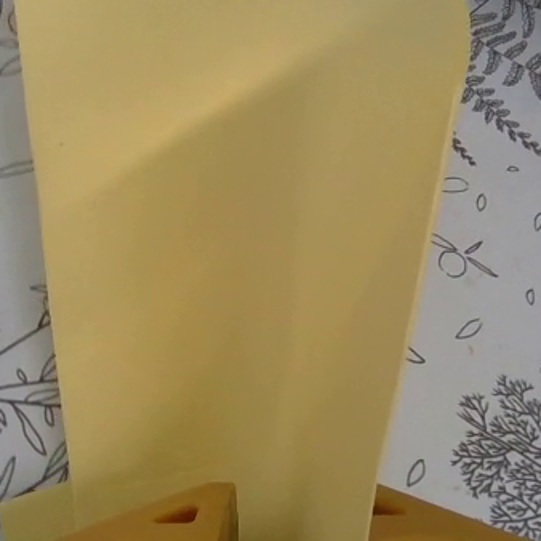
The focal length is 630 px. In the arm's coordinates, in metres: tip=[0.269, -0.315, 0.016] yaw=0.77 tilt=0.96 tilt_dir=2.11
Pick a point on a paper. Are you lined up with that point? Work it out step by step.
Paper: pixel (239, 151)
Where the gripper would land, going straight down: (279, 510)
Offset right in the picture ≈ -0.007 m
Offset up in the picture ≈ 0.066 m
Picture right, in the arm's axes = (cos(yaw), sin(yaw)) = (cos(0.77), sin(0.77)) = (0.718, 0.696)
Picture up, in the arm's axes = (-sin(yaw), cos(yaw)) = (-0.696, 0.718)
Move = offset right × picture right + offset up × picture up = -0.007 × (0.718, 0.696) + 0.066 × (-0.696, 0.718) = (-0.051, 0.043) m
Goal = tip + move = (0.269, -0.315) + (-0.051, 0.043) = (0.218, -0.272) m
Distance to move = √((-0.051)² + 0.043²) = 0.067 m
Lined up (within 0.02 m)? 0.067 ≥ 0.02, so no
